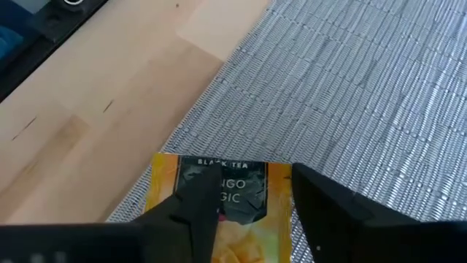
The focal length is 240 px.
1. If I'm looking through this camera, how far away is the orange tea sachet at pixel <237, 185>?
a) 232 millimeters
b) 115 millimeters
c) 57 millimeters
b) 115 millimeters
2. Is the tool tip left of the orange tea sachet at pixel <237, 185>?
a) No
b) Yes
a) No
